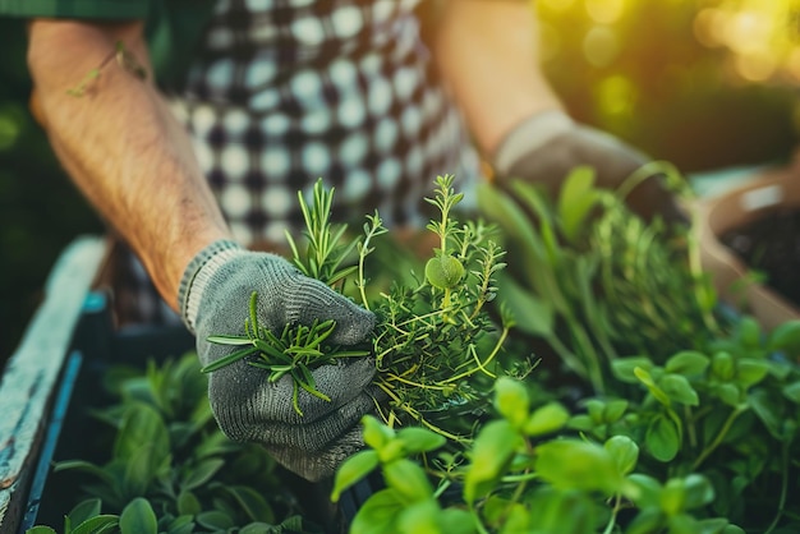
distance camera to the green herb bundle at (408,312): 0.681 m
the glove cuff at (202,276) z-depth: 0.751 m
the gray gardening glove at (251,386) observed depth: 0.671 m
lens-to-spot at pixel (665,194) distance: 1.124 m
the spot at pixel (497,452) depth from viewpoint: 0.541 m
